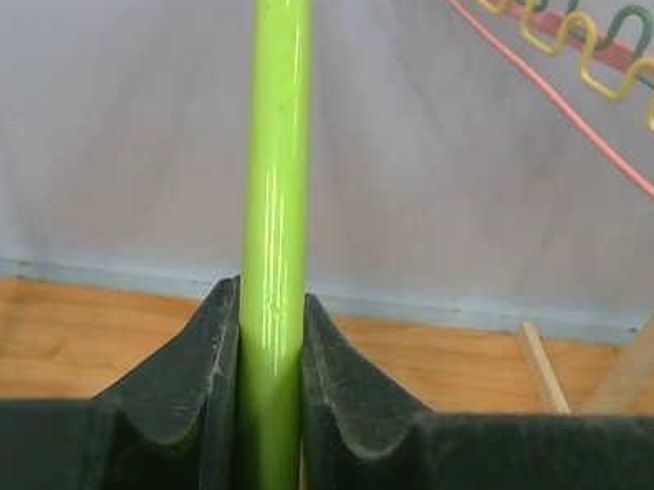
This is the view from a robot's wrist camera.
Input: Range to point 467,30?
Output: 20.0 in
Input: Find the depth of point 19,204.
Output: 26.3 in
Input: I want to know how far point 285,192 is from the camera.
Output: 4.6 in
Input: Has point 75,366 got more than 40 in of space between it and the camera? (Y/N)
Output: N
Input: Work out how far point 106,194 is from the camera's viewpoint.
Output: 25.6 in
Input: I'm wondering how far point 75,366 is from point 106,194.
Output: 7.0 in
Input: Tell me how far into the scene point 146,235 sits, measured from the camera.
Output: 27.3 in
